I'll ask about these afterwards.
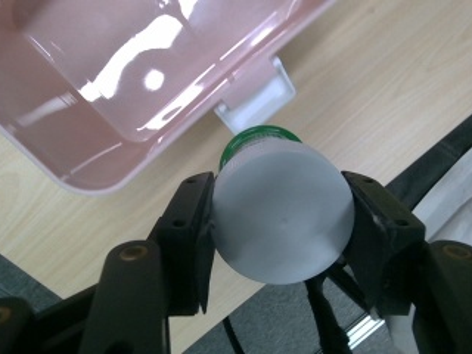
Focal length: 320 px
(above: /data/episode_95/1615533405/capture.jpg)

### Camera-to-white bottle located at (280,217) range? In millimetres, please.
88 mm

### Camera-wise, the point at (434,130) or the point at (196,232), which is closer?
the point at (196,232)

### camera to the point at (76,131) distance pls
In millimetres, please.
220 mm

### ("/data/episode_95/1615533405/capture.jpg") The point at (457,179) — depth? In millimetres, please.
373 mm

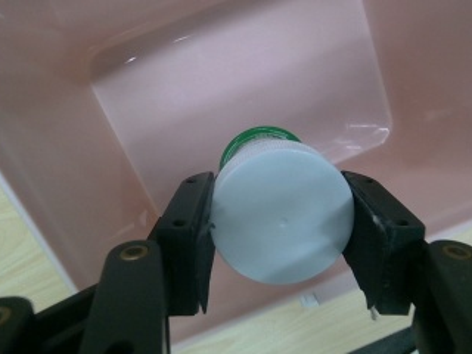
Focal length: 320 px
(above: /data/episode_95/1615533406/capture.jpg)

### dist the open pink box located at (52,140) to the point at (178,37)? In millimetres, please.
114 mm

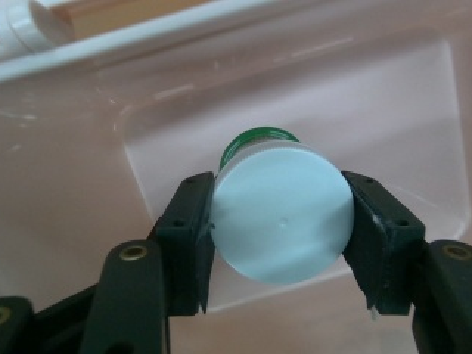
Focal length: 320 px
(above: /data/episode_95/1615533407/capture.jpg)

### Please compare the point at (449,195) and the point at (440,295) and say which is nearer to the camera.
the point at (440,295)

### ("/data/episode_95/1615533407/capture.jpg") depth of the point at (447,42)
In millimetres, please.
183 mm

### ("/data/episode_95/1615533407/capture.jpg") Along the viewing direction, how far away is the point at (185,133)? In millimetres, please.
192 mm

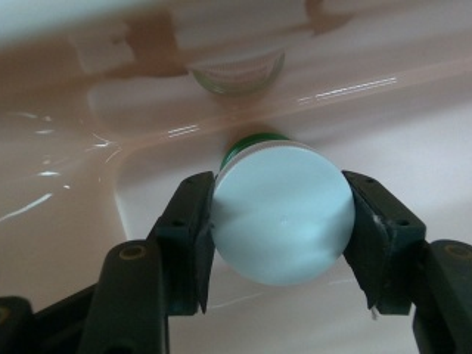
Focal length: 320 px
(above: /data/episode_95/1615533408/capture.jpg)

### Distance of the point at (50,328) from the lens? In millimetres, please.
63 mm

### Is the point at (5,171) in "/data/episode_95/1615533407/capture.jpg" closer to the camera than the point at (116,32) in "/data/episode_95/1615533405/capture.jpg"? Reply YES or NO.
YES

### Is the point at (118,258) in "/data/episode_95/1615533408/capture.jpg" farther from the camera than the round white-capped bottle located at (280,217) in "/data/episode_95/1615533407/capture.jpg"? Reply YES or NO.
NO

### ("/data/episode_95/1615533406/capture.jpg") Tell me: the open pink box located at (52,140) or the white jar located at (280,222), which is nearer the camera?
the white jar

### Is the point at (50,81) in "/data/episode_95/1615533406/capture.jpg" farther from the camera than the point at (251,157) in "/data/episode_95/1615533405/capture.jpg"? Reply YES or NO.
YES

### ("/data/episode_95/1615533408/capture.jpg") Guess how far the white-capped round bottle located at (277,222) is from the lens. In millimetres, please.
89 mm

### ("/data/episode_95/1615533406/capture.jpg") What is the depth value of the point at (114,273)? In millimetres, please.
63 mm

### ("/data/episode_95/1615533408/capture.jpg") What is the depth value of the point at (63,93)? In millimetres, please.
141 mm

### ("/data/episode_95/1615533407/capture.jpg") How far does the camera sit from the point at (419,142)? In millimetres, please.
198 mm

